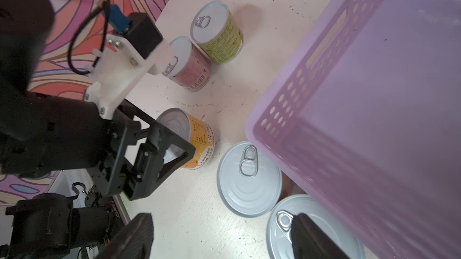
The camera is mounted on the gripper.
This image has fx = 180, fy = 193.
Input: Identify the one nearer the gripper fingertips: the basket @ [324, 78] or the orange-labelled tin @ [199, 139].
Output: orange-labelled tin
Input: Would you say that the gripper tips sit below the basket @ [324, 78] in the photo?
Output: yes
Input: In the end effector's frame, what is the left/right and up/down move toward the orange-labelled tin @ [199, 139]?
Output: left by 3.8 cm, then down by 4.7 cm
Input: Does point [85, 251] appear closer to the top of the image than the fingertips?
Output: no
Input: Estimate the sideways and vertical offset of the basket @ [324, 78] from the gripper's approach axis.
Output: right by 13.2 cm, then up by 2.8 cm
